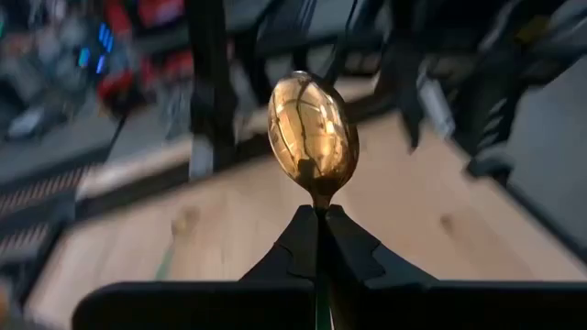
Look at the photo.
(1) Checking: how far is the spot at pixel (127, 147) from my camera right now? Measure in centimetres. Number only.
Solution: 249.8
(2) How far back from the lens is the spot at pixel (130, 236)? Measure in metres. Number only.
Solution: 0.524
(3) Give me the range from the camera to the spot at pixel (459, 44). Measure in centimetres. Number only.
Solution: 23.9
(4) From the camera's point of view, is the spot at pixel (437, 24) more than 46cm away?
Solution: no
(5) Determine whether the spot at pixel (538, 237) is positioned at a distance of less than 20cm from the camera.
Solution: no
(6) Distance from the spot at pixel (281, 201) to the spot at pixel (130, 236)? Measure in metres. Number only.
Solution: 0.282
